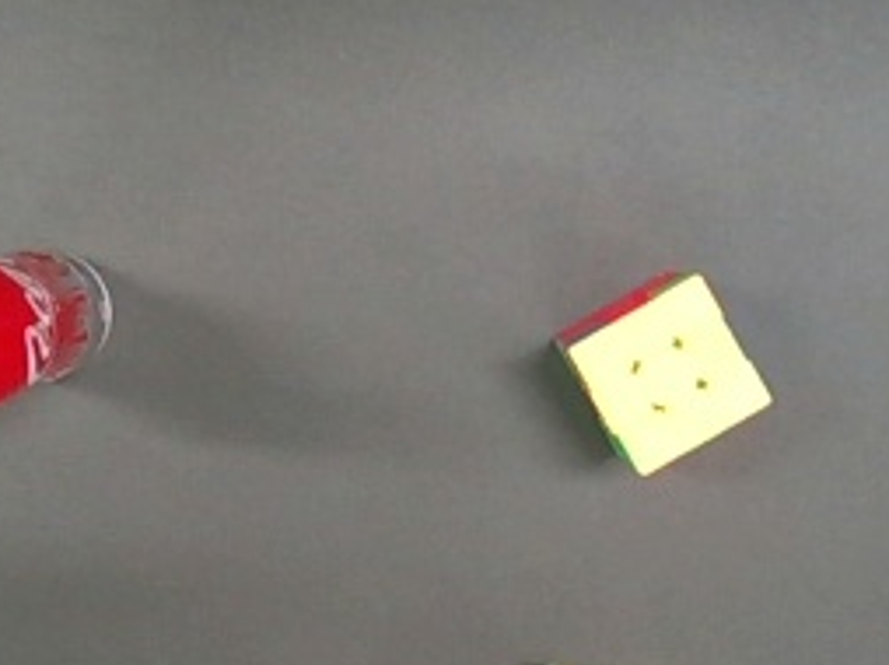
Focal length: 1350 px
the cube toy at (663, 369) grasp width	57 millimeters
the cube toy at (663, 369) distance to camera	503 millimeters
